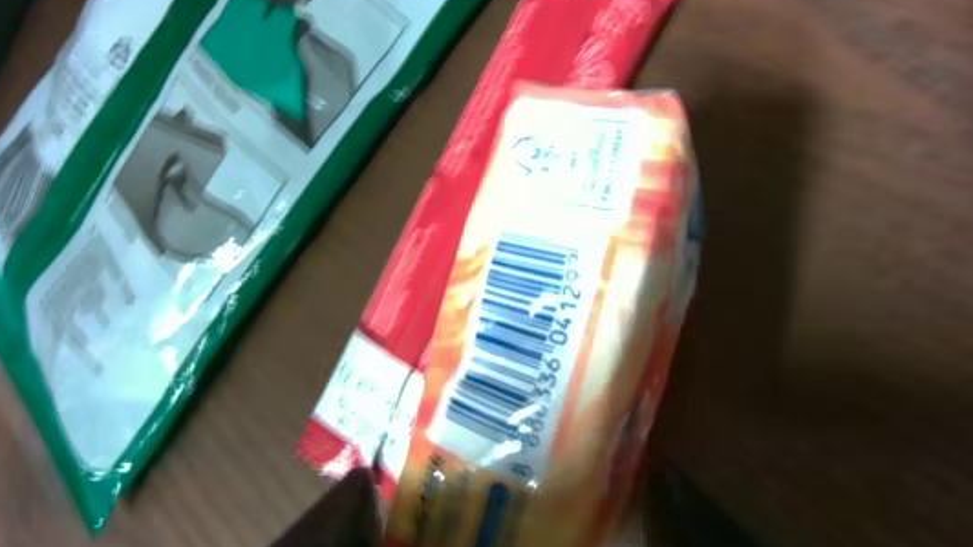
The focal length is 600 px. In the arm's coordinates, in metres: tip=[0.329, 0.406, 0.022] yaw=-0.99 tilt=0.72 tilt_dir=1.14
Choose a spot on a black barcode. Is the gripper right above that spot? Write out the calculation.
Black barcode: pixel (491, 399)
Where the gripper would land: (498, 517)
Offset right in the image ≈ 0.011 m
Offset up in the image ≈ 0.018 m
Image right, in the arm's axes = (cos(yaw), sin(yaw)) = (cos(-0.99), sin(-0.99)) = (0.549, -0.836)
Image up, in the arm's axes = (-sin(yaw), cos(yaw)) = (0.836, 0.549)
Move = offset right · image right + offset up · image up = 0.011 · (0.549, -0.836) + 0.018 · (0.836, 0.549) = (0.021, 0.001) m
Target = tip + move = (0.329, 0.406) + (0.021, 0.001) = (0.350, 0.407) m
Length of the move = √(0.021² + 0.001²) = 0.021 m
Lined up (within 0.02 m)? 0.021 ≥ 0.02, so no
